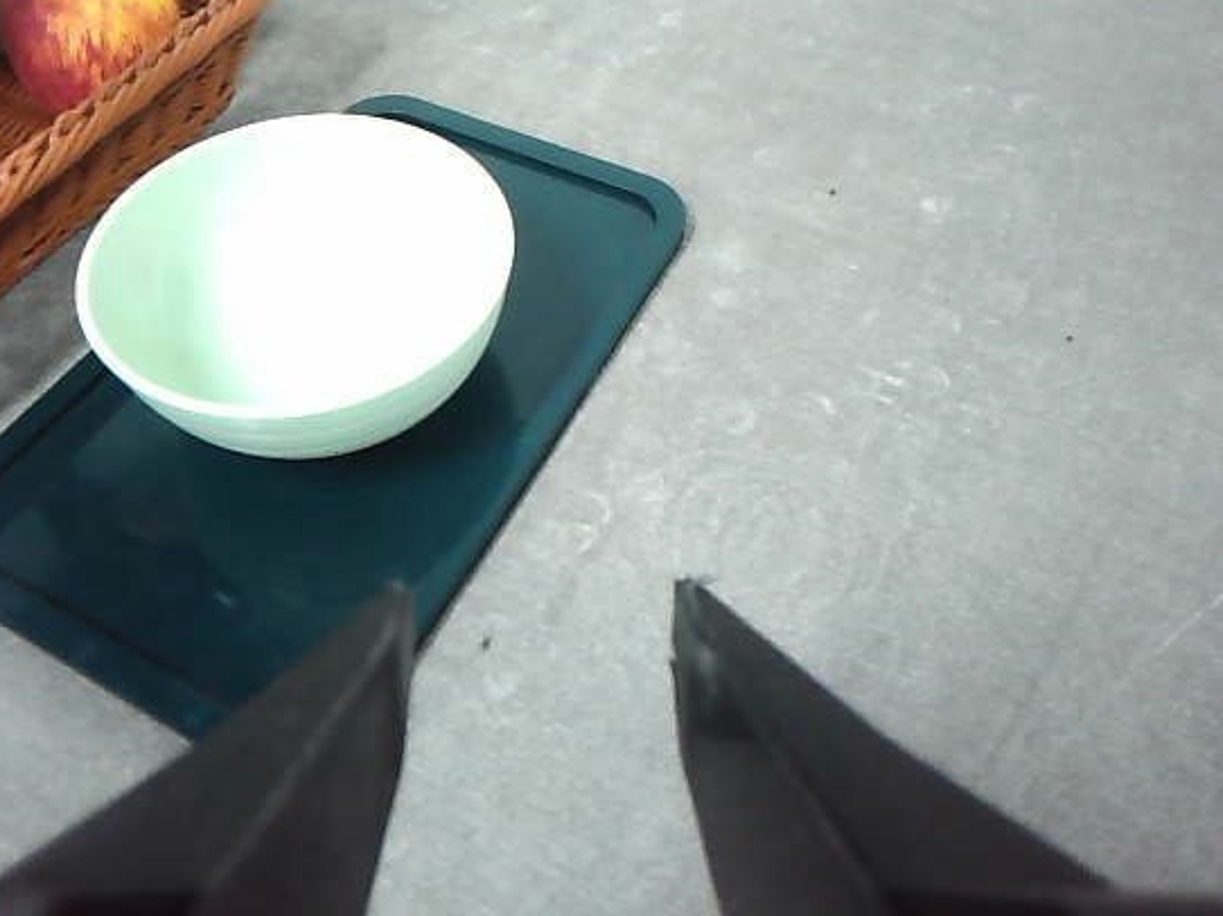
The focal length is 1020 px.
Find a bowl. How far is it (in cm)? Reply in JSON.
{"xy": [296, 283], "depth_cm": 36.7}
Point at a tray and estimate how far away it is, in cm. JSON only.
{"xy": [174, 565], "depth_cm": 31.5}
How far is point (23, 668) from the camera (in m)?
0.30
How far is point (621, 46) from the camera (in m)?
0.49
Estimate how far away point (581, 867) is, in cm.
26.4
